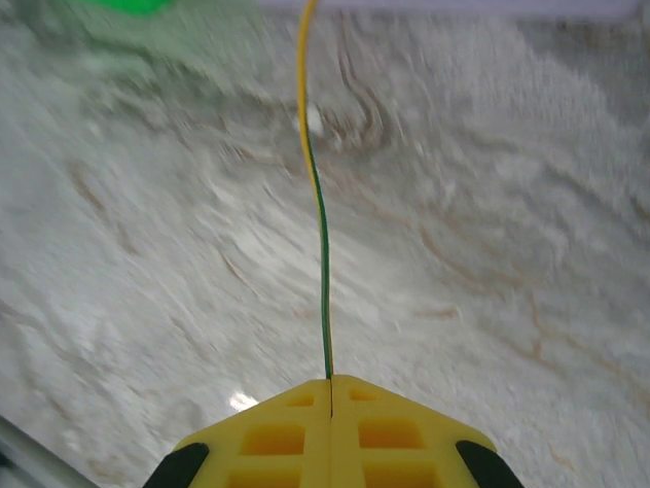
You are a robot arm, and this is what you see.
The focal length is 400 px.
distance camera to the spot at pixel x=171, y=145 = 308 millimetres
the spot at pixel x=527, y=449 depth estimate = 198 millimetres
depth to the spot at pixel x=14, y=129 = 379 millimetres
the spot at pixel x=312, y=395 depth value = 81 millimetres
Euclidean the spot at pixel x=527, y=449–the spot at pixel x=171, y=145 = 303 millimetres
depth at the spot at pixel x=156, y=45 = 330 millimetres
